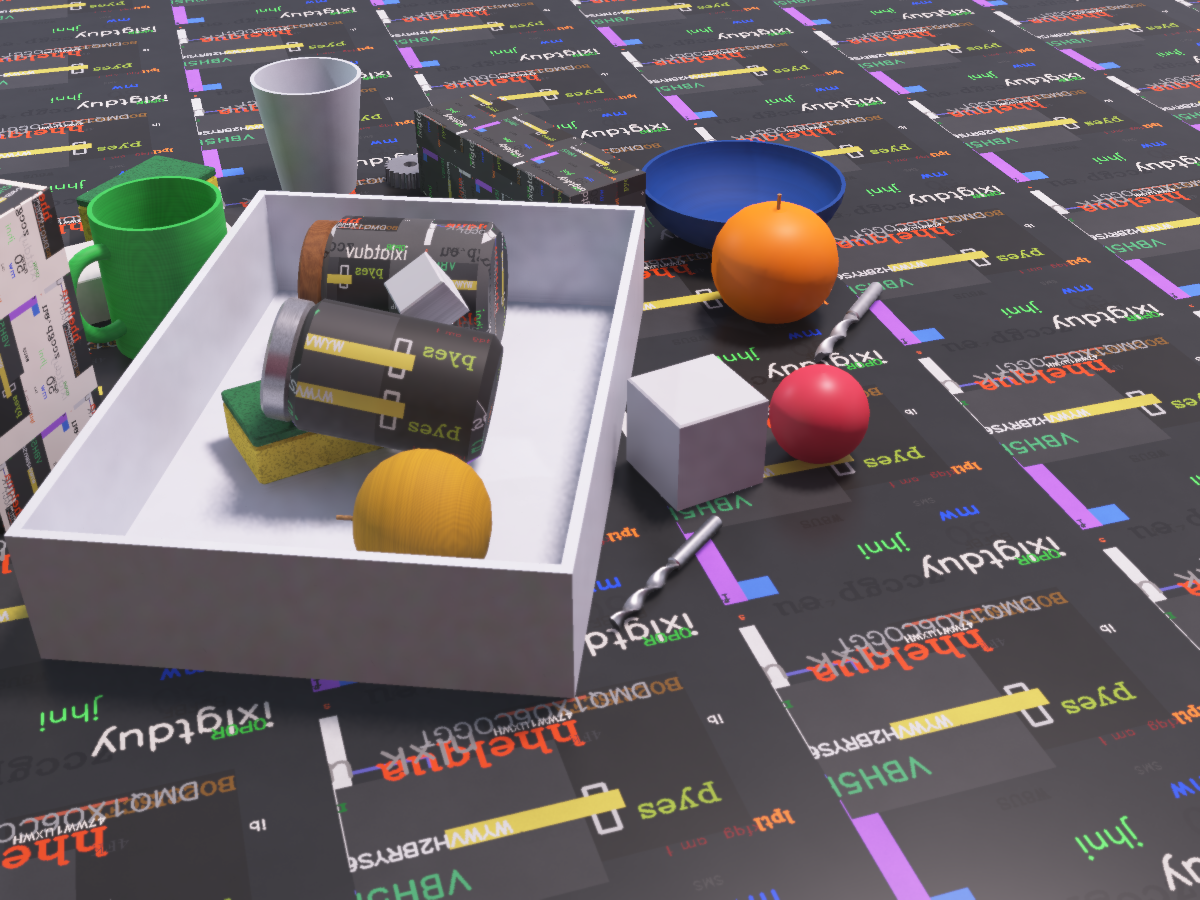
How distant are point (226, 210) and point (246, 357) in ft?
0.780

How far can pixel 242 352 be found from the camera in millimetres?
924

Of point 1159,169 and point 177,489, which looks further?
point 1159,169

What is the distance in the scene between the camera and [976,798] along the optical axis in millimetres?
615

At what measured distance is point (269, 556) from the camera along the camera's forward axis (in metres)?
0.637

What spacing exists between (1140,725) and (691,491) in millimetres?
257

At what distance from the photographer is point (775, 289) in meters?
0.913

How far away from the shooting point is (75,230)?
1.082m

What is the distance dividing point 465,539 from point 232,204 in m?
0.541

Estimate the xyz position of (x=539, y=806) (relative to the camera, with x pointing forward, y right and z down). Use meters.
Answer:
(0.612, -0.026, 0.153)

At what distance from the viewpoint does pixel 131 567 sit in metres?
0.650

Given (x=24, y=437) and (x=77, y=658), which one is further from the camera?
(x=24, y=437)

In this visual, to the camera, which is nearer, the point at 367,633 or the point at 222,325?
the point at 367,633

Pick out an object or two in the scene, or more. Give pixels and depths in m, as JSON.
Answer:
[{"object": "cube", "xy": [426, 292], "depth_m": 0.817}, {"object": "mug", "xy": [150, 254], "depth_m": 0.874}]

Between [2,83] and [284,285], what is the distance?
0.543 m

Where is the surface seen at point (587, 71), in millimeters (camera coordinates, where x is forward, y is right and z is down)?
(1365, -12, -362)

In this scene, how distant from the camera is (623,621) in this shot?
70.6 centimetres

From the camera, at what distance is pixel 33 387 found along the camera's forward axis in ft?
2.514
